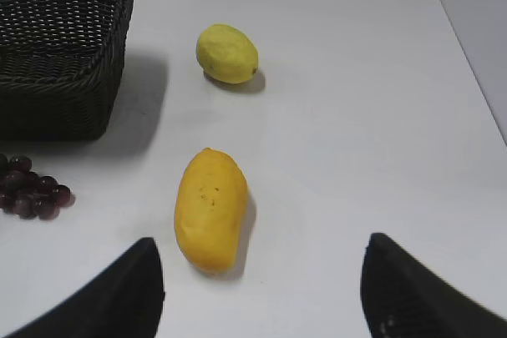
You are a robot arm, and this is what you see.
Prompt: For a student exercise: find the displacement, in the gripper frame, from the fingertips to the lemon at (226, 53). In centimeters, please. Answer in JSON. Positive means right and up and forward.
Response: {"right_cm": -3.6, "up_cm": 1.6, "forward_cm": 38.6}

